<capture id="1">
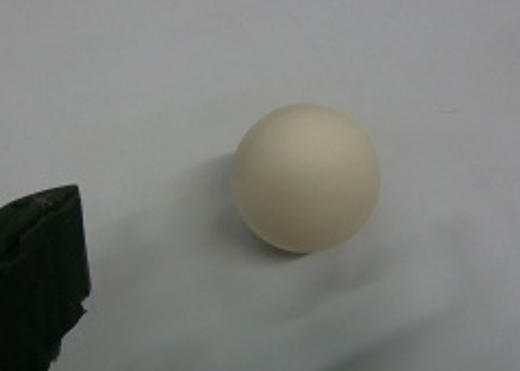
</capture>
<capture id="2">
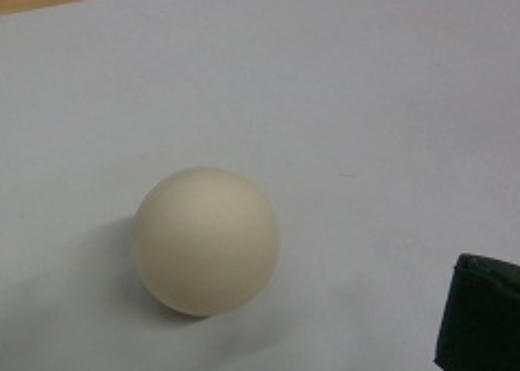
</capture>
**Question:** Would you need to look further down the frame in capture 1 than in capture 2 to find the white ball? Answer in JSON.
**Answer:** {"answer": "no"}

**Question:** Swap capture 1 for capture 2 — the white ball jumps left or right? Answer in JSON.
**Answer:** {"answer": "left"}

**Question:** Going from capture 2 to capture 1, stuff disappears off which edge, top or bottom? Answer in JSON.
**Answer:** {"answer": "top"}

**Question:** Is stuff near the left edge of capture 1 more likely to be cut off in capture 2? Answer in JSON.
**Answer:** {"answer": "yes"}

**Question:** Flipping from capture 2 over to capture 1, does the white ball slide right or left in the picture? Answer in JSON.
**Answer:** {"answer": "right"}

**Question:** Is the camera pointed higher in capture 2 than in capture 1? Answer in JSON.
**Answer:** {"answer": "yes"}

